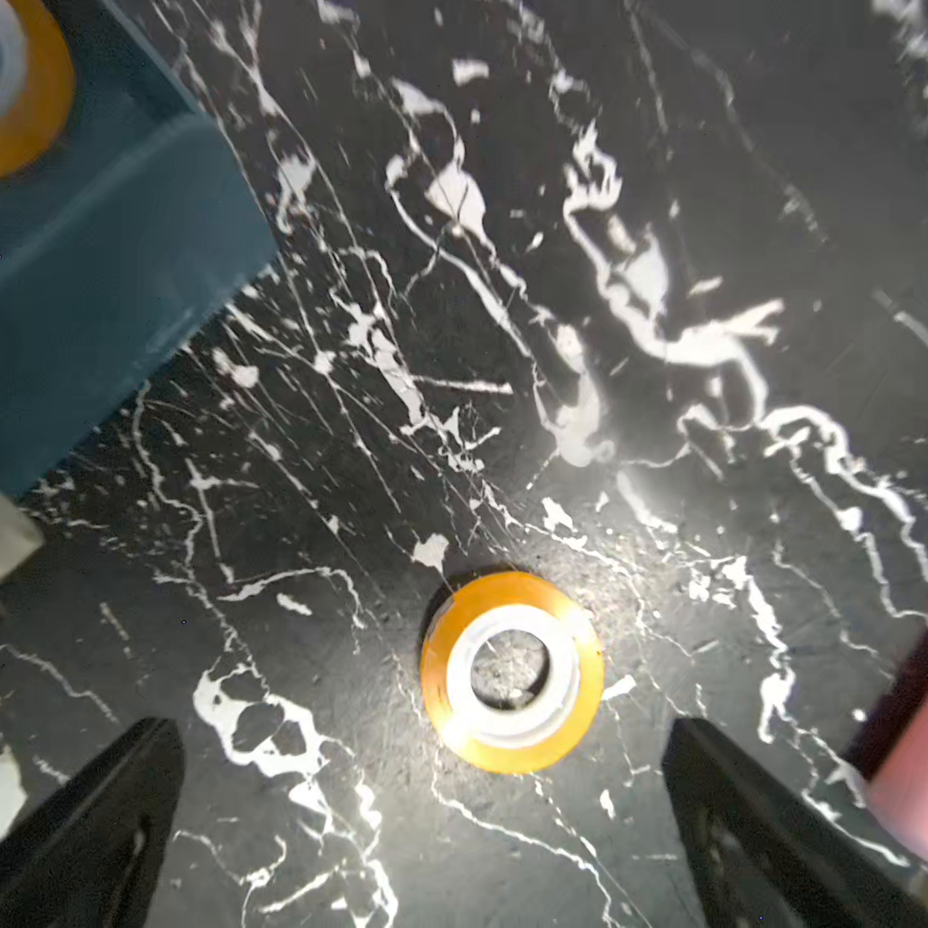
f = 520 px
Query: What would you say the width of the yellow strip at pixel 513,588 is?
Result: Around 2.1 in
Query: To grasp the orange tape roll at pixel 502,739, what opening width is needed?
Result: Around 2.1 in
